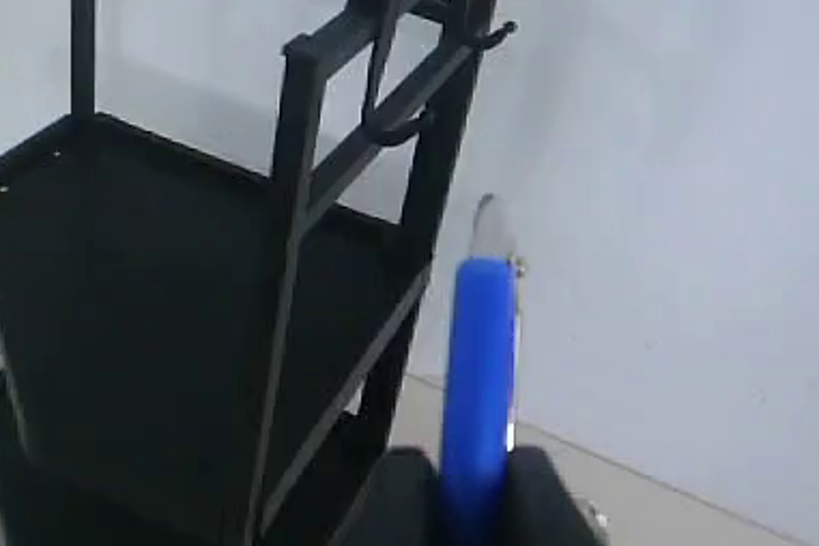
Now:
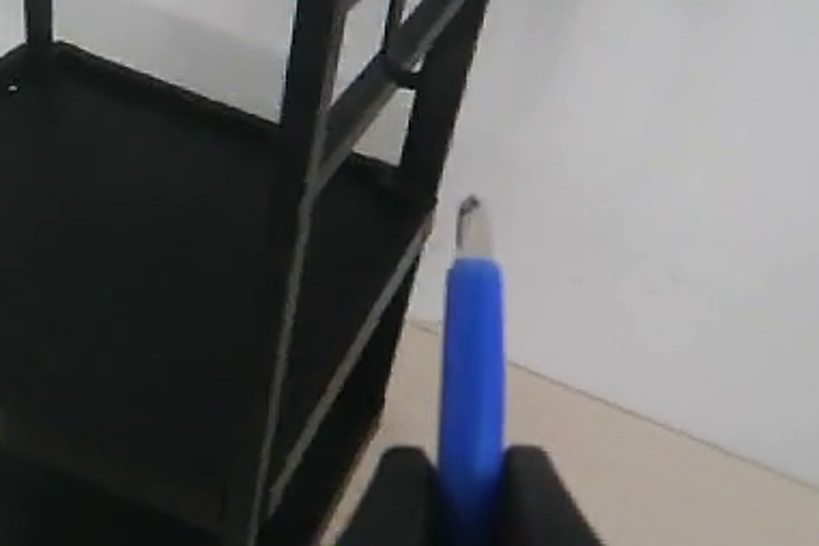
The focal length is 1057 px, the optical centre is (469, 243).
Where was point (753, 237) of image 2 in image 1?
[730, 296]
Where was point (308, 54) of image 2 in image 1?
[292, 114]
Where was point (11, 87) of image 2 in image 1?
[55, 152]
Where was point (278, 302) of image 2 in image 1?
[270, 328]
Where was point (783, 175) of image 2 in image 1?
[755, 237]
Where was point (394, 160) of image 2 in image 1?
[394, 219]
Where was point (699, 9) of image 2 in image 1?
[673, 85]
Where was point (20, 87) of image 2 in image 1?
[63, 153]
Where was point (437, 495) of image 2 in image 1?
on the gripper
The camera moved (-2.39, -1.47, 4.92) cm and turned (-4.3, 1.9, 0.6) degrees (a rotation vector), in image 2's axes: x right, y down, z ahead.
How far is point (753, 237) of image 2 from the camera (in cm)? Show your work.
In image 1: (730, 296)
Lens distortion: small
Without the rotation = (730, 296) rotated by (4.3, -1.9, -0.6) degrees = (693, 214)
Disparity in x = 693 - 753 = -60 px
Pixels from centre = 693 - 469 = 224 px
Depth = (focal length * move right - pixels from centre * move ahead) / disparity = (1057 * (-2.39) - 224 * 4.92) / (-60) = (-2526.23 - 1102.08) / (-60) = -3628.31 / (-60) = 60.5 cm
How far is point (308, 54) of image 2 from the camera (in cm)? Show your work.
In image 1: (292, 114)
Lens distortion: small
Without the rotation = (292, 114) rotated by (4.3, -1.9, -0.6) degrees = (252, 34)
Disparity in x = 252 - 308 = -56 px
Pixels from centre = 252 - 469 = -217 px
Depth = (focal length * move right - pixels from centre * move ahead) / disparity = (1057 * (-2.39) - (-217) * 4.92) / (-56) = (-2526.23 - (-1067.64)) / (-56) = -1458.59 / (-56) = 26.0 cm
